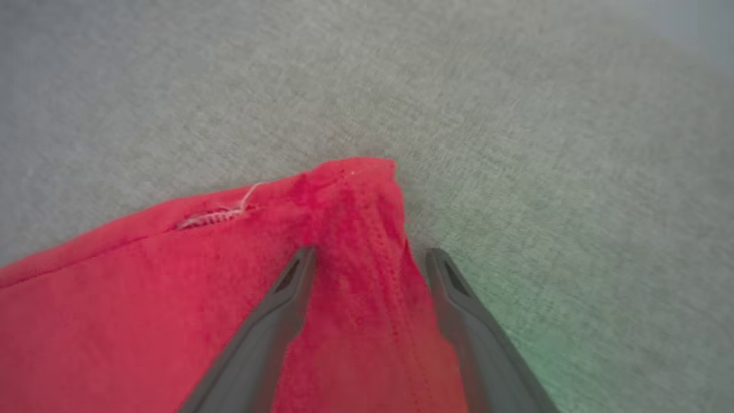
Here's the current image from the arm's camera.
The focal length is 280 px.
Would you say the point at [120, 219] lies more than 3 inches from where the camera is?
Yes.

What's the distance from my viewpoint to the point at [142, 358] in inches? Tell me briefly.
About 4.4 inches.

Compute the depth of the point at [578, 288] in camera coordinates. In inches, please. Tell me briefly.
Maybe 4.5 inches.

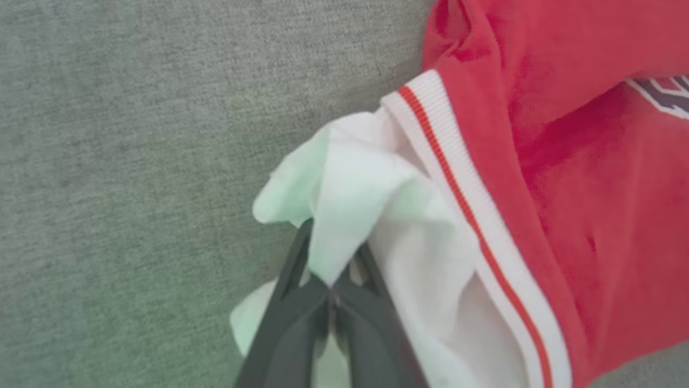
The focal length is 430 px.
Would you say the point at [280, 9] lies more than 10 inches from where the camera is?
No.

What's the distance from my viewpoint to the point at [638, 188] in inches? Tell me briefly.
About 5.7 inches.

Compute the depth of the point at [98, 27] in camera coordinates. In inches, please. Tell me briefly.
Maybe 5.0 inches.

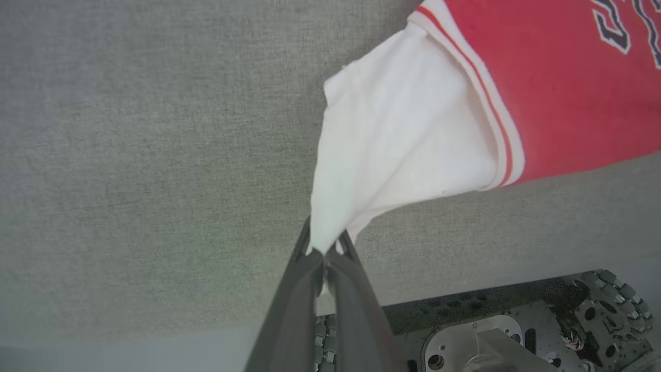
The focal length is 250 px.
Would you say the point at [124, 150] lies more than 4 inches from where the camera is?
Yes.

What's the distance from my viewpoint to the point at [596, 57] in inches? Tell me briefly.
About 5.5 inches.

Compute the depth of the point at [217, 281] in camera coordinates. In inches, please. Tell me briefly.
Maybe 6.5 inches.

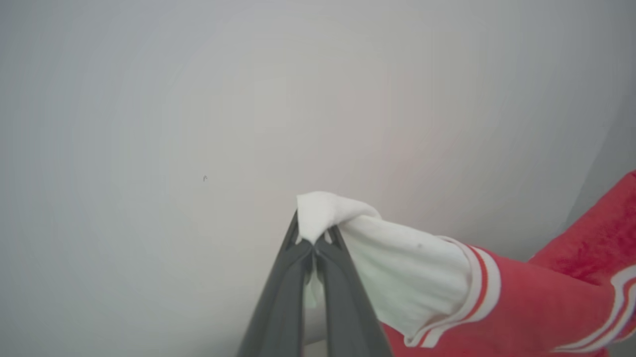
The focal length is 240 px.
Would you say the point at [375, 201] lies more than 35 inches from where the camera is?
No.

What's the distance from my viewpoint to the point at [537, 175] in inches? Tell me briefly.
About 17.6 inches.

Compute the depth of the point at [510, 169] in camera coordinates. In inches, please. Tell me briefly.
Maybe 17.5 inches.

